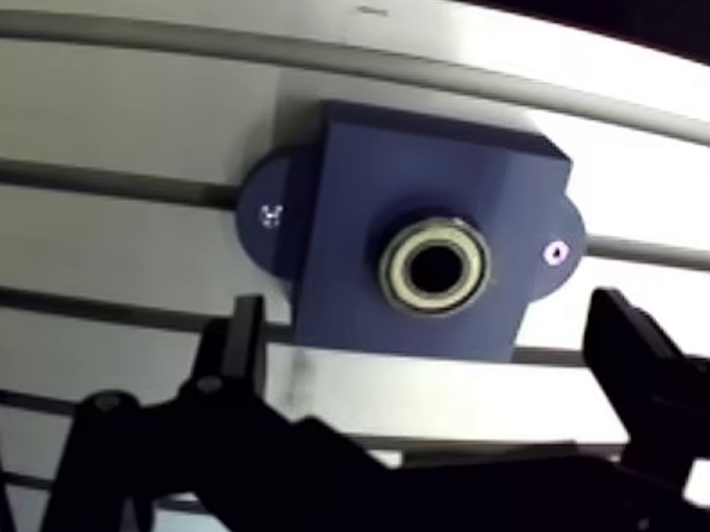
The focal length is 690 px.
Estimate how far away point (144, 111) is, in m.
0.208
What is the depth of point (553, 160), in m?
0.194
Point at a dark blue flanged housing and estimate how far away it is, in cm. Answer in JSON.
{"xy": [341, 212], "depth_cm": 19.8}
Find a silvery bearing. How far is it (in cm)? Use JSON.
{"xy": [436, 267], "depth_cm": 20.4}
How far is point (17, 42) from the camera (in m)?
0.196
